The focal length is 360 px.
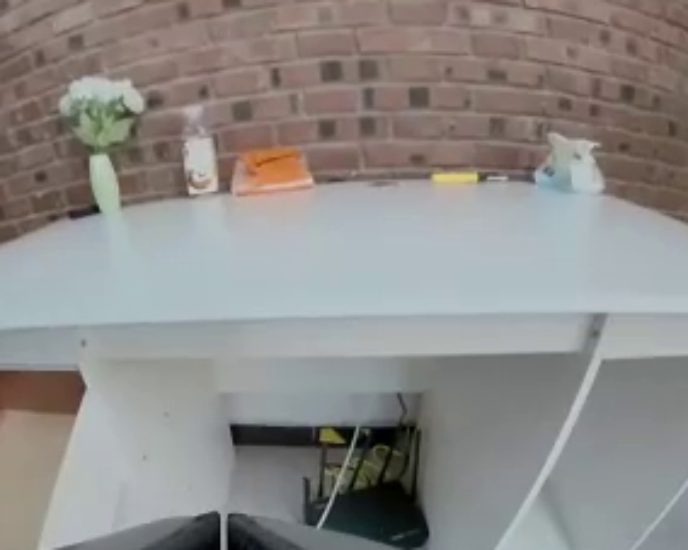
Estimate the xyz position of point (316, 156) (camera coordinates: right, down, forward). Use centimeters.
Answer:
(-5.3, -25.5, 79.8)

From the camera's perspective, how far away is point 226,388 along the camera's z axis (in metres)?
0.810

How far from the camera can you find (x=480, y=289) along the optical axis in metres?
0.266

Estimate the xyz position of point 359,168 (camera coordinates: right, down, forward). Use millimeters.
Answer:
(38, -229, 816)

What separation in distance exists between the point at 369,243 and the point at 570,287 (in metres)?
0.178

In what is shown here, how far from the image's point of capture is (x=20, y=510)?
0.287 m

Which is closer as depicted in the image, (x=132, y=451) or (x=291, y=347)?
(x=291, y=347)

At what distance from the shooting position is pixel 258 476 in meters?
0.905

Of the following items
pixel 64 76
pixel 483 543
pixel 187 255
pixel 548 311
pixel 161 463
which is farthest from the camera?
pixel 64 76

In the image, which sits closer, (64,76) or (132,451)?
(132,451)

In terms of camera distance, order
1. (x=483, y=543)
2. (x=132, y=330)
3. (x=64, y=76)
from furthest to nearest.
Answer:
(x=64, y=76) > (x=483, y=543) > (x=132, y=330)

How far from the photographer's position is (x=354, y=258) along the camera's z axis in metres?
0.327

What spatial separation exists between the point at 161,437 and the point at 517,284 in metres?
0.493

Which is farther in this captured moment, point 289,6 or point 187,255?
point 289,6

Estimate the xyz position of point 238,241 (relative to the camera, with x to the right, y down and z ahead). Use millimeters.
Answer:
(-113, -39, 394)

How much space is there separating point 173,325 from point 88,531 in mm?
282

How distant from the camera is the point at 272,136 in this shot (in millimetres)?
773

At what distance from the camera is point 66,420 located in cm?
38.0

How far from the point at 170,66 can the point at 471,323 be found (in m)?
0.764

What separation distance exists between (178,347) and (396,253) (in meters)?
0.217

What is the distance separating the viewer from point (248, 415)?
37.18 inches

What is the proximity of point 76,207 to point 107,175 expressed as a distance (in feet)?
0.671

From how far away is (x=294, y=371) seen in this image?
2.643ft
